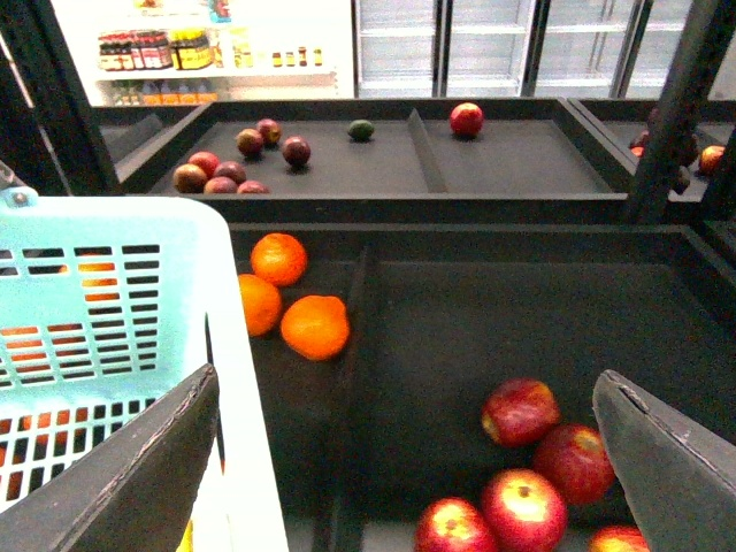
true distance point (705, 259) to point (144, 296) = 86.0 centimetres
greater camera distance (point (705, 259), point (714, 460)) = Point (705, 259)
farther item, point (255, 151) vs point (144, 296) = Point (255, 151)
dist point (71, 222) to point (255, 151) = 79.6 centimetres
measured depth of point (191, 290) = 33.9 centimetres
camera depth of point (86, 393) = 37.4 centimetres
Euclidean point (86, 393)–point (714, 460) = 42.1 centimetres
